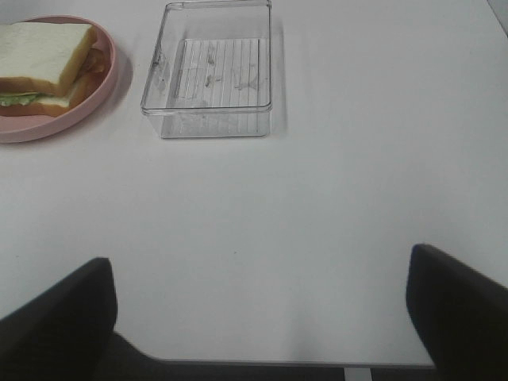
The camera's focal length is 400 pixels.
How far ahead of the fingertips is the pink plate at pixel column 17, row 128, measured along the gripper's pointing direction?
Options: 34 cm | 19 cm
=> 34 cm
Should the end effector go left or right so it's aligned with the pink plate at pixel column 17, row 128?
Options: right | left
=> left
